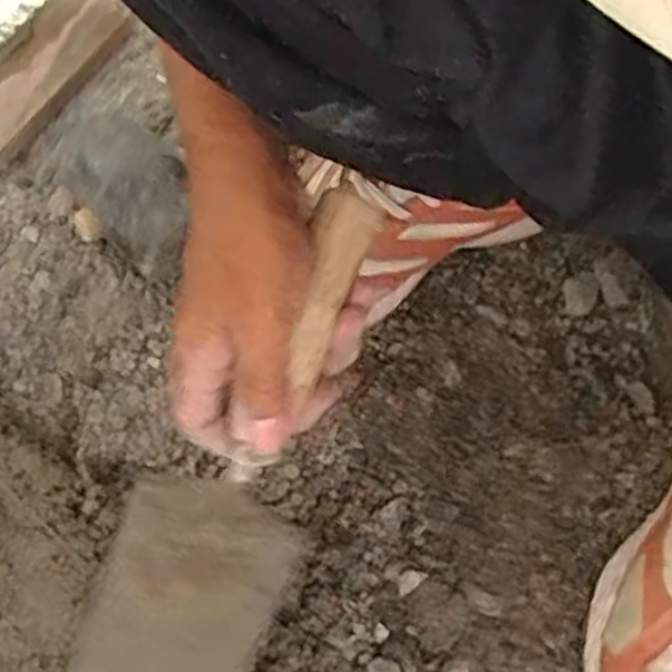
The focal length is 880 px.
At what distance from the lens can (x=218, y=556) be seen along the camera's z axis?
1.464 ft

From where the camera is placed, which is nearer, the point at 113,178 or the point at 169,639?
the point at 169,639

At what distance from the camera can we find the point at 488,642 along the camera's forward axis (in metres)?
0.49

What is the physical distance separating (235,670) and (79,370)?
0.738ft

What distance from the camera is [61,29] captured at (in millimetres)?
643

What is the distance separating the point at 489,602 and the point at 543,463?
0.295 feet

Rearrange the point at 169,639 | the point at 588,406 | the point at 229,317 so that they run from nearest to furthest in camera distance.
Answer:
1. the point at 229,317
2. the point at 169,639
3. the point at 588,406

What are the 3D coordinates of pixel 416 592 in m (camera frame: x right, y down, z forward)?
(0.046, 0.146, 0.504)

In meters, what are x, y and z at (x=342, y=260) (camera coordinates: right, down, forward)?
(0.003, -0.037, 0.423)

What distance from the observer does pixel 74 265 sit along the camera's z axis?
592mm

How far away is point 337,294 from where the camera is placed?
425mm

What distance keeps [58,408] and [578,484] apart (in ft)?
1.06

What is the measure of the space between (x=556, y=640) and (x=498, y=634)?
0.03 metres

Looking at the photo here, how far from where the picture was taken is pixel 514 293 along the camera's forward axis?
597 mm

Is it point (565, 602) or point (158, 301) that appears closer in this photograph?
point (565, 602)

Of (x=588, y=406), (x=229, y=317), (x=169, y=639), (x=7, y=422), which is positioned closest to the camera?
(x=229, y=317)

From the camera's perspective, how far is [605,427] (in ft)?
1.80

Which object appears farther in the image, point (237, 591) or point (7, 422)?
point (7, 422)

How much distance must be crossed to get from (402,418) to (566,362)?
4.50 inches

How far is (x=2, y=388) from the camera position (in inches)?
21.13

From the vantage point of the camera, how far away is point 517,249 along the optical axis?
0.62 m

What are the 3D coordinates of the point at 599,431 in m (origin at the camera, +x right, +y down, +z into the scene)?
(0.163, 0.059, 0.547)

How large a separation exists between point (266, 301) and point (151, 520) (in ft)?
0.45
